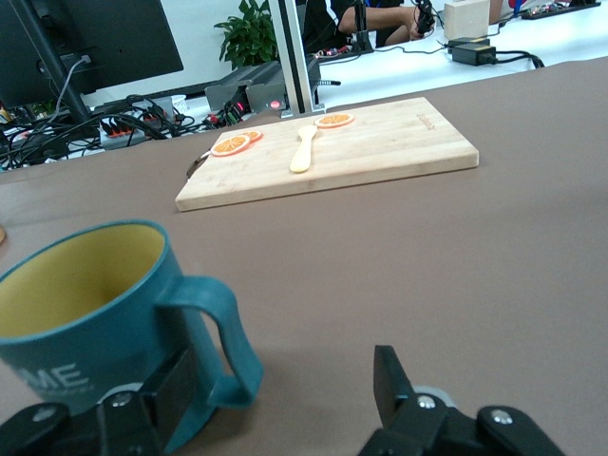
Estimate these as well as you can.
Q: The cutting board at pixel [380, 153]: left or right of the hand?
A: Right for the cutting board at pixel [380, 153].
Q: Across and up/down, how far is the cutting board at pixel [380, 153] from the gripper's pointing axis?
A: Move 9.3 cm right and 12.9 cm up.
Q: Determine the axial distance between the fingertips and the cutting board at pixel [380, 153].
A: Still 26.5 cm.
